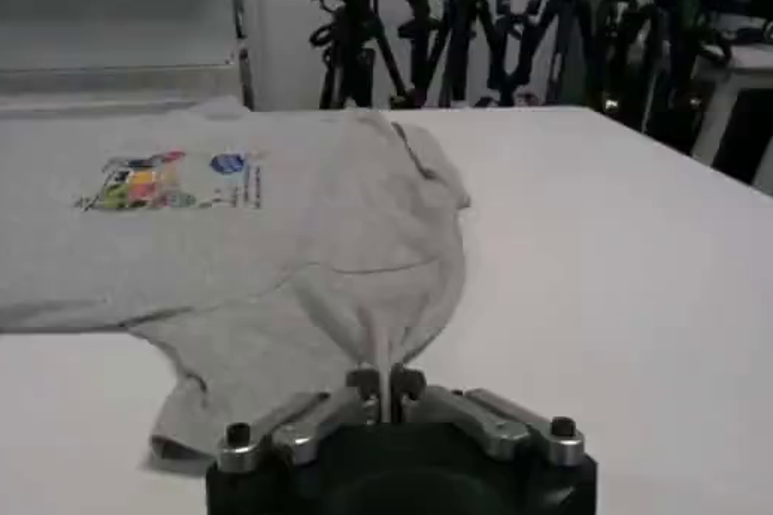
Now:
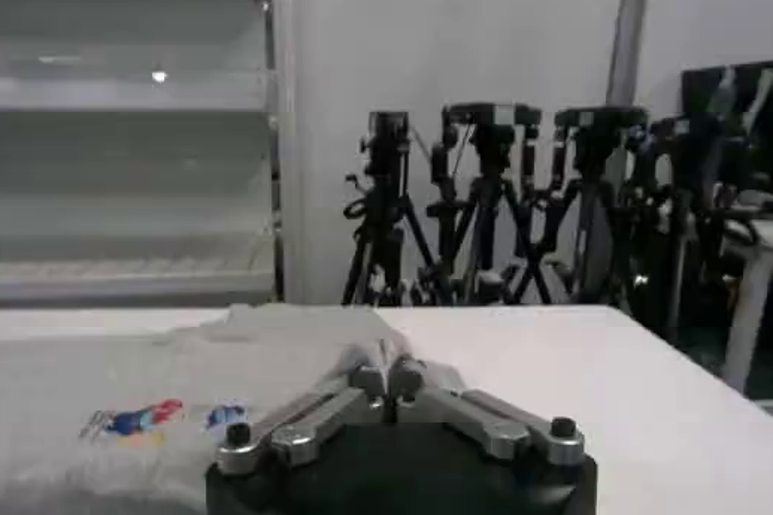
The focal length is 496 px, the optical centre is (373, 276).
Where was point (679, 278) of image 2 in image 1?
[648, 108]
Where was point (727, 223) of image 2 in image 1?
[703, 43]
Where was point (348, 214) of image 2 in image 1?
[314, 41]
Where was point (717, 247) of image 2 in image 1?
[689, 70]
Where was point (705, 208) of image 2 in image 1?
[683, 27]
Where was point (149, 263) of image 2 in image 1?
[108, 94]
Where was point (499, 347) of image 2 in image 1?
[474, 138]
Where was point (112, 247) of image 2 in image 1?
[63, 81]
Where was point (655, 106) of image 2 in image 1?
out of view
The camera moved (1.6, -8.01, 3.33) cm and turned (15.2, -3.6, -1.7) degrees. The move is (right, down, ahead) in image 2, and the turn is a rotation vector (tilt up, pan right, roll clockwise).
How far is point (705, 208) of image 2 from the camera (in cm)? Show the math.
In image 1: (683, 27)
Lens distortion: small
With the camera's turn undone = (683, 27) rotated by (-15.2, 3.6, 1.7) degrees = (703, 178)
Parallax in y = 178 - 208 = -30 px
Pixels from centre = 178 - 276 = -98 px
Depth = (focal length * move down - pixels from centre * move ahead) / parallax = (496 * (-8.01) - (-98) * 3.33) / (-30) = (-3972.96 - (-326.34)) / (-30) = -3646.62 / (-30) = 121.6 cm
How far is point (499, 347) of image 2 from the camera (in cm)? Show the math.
In image 1: (474, 138)
Lens distortion: small
With the camera's turn undone = (474, 138) rotated by (-15.2, 3.6, 1.7) degrees = (505, 275)
Parallax in y = 275 - 347 = -72 px
Pixels from centre = 275 - 276 = -1 px
Depth = (focal length * move down - pixels from centre * move ahead) / parallax = (496 * (-8.01) - (-1) * 3.33) / (-72) = (-3972.96 - (-3.33)) / (-72) = -3969.63 / (-72) = 55.1 cm
